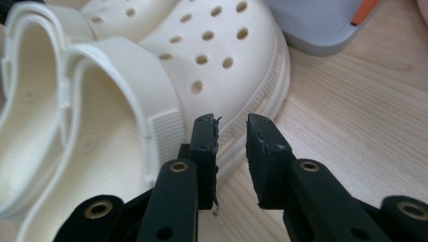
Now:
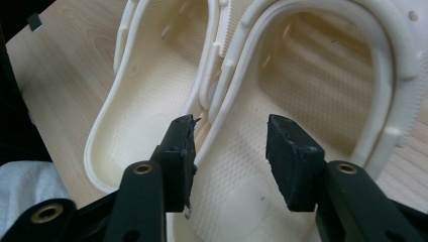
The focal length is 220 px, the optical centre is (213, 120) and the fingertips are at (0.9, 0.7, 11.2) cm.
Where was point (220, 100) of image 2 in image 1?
[66, 134]
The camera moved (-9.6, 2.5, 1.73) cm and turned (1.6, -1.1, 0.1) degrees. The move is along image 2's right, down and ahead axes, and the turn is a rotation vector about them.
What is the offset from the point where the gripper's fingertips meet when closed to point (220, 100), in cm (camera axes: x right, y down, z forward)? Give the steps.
Same point in image 1: (66, 134)
Lens distortion: small
Without the rotation = (66, 134) rotated by (-1.6, 1.1, -0.1) degrees = (72, 140)
Disparity in x = 72 - 220 = -148 px
Pixels from centre = 72 - 213 = -141 px
Depth = (focal length * move right - pixels from centre * move ahead) / disparity = (220 * (-9.6) - (-141) * 1.73) / (-148) = (-2112 - (-243.93)) / (-148) = -1868.07 / (-148) = 12.6 cm
Right of the camera = (x - centre x) * depth / focal length = (220 - 213) * 12.6 / 220 = 0.4 cm
Down from the camera = (y - centre y) * depth / focal length = (100 - 120) * 12.6 / 220 = -1.1 cm
Offset = (right, down, depth) - fingertips = (0.4, -1.1, 12.6) - (0.9, 0.7, 11.2) = (-0.5, -1.8, 1.4) cm
Would the fingertips close on that exact spot? no
